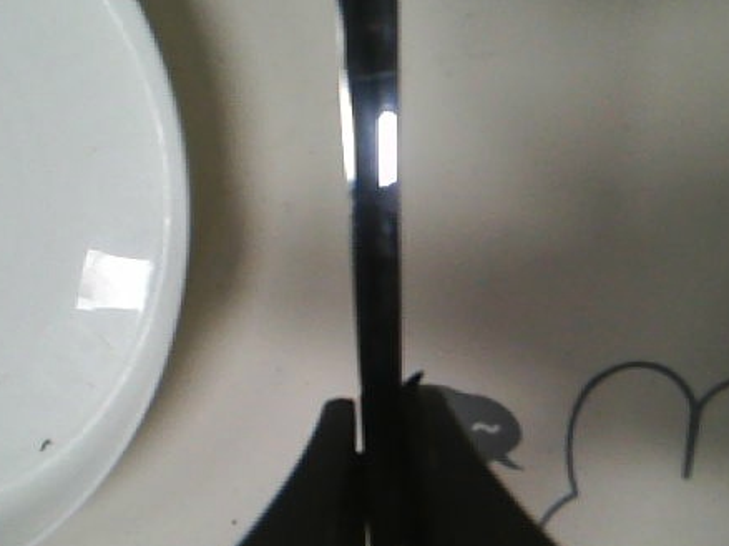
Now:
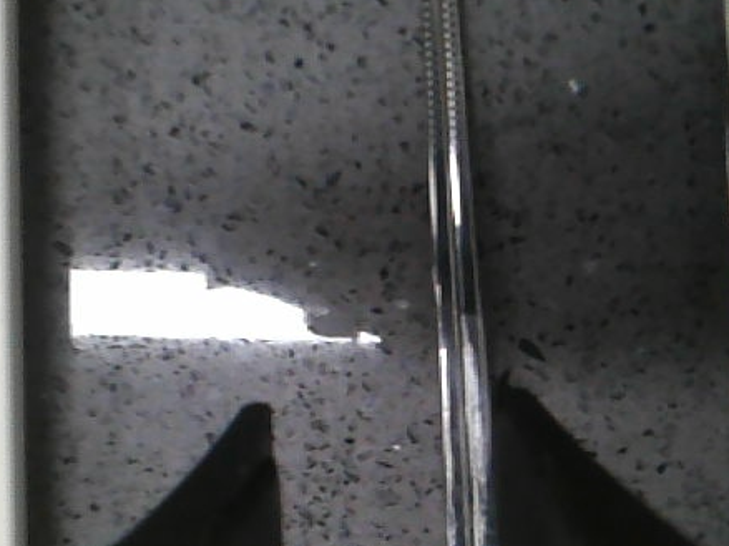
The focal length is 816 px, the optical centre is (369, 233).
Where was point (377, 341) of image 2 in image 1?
out of view
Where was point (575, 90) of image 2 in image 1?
out of view
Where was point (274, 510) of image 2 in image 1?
on the gripper
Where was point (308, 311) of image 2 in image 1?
out of view
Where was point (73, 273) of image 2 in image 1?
out of view
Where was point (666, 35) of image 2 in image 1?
out of view
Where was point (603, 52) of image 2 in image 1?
out of view
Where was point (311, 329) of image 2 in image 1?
out of view
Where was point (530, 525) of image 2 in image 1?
on the gripper
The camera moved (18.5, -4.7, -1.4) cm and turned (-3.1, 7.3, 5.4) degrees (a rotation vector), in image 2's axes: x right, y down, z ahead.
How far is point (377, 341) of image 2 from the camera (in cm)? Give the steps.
Same point in image 1: out of view, so can't triangulate
Depth by eye ≈ 18.1 cm
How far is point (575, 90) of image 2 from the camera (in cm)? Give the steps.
Same point in image 1: out of view, so can't triangulate
Depth by eye ≈ 17.0 cm
